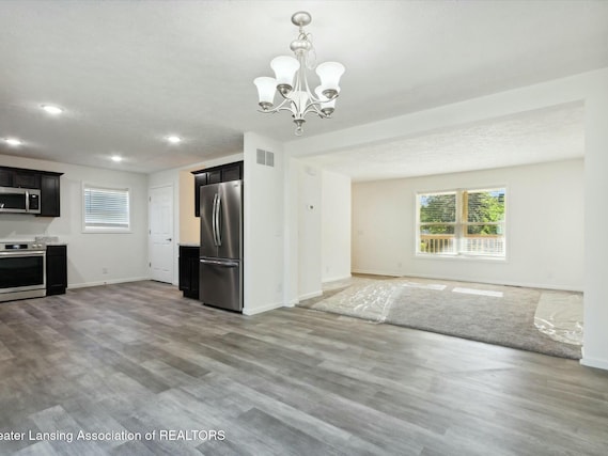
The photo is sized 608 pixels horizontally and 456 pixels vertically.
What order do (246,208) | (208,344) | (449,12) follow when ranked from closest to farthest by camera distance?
1. (449,12)
2. (208,344)
3. (246,208)

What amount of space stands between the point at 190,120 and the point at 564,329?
5.13 metres

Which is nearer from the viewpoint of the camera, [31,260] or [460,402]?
[460,402]

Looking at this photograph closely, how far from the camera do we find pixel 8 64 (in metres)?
2.59

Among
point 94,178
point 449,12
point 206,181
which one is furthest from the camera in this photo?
point 94,178

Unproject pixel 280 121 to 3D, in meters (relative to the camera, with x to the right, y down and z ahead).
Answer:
(-0.30, -1.34, 4.06)

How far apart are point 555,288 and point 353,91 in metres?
6.20

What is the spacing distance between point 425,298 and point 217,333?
11.9ft

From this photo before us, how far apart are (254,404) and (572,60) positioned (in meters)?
3.59

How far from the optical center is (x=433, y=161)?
6513 mm

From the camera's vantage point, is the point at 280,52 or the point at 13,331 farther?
the point at 13,331

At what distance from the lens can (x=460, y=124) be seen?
11.6 ft

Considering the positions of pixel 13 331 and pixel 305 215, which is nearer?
pixel 13 331

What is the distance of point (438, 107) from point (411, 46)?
4.53ft

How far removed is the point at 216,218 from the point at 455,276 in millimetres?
5842

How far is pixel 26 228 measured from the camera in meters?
5.89

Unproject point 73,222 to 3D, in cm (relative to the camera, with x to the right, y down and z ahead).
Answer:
(-475, -11, 646)

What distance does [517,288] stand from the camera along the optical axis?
6.65m

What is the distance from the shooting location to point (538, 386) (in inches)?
100

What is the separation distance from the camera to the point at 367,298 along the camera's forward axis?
5.60 m

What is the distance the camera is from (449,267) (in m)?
7.90

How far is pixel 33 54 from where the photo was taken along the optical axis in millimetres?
2464

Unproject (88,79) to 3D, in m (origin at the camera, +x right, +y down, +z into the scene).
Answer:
(-1.98, -1.36, 2.89)
